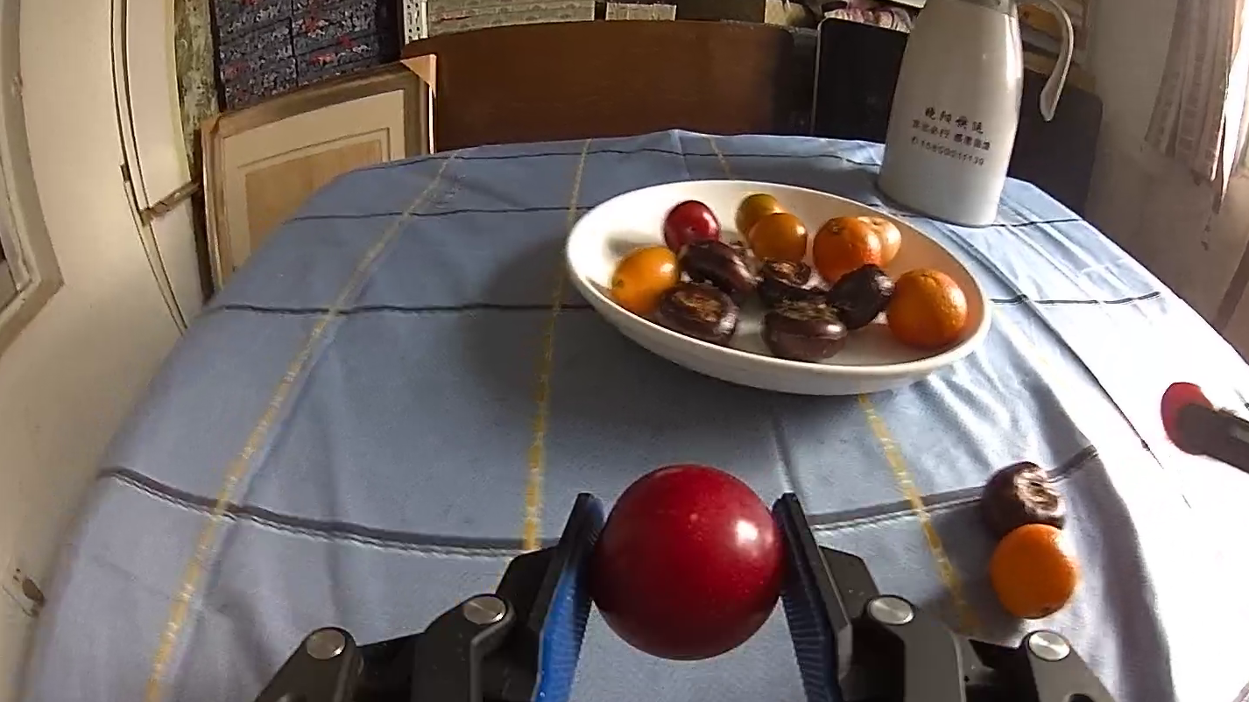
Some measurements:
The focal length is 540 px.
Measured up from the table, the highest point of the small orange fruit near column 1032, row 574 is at 0.032m.
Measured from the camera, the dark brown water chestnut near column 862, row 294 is 0.273m away.
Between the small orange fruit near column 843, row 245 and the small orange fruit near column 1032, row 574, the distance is 0.223m.
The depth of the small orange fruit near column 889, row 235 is 0.347m.
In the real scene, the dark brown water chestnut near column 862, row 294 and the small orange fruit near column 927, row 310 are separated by 0.036m, point to point.
